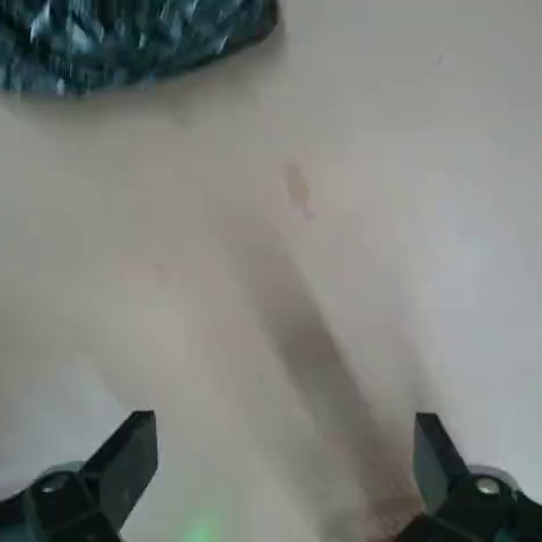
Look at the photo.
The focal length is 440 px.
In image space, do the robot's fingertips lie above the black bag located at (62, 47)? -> No.
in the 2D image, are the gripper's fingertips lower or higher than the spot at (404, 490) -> In the 2D image, the gripper's fingertips appear higher than the spot at (404, 490).
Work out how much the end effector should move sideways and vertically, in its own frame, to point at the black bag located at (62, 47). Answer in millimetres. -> It's 236 millimetres left and 236 millimetres up.
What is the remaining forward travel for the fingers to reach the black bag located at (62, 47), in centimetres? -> About 28.9 centimetres.
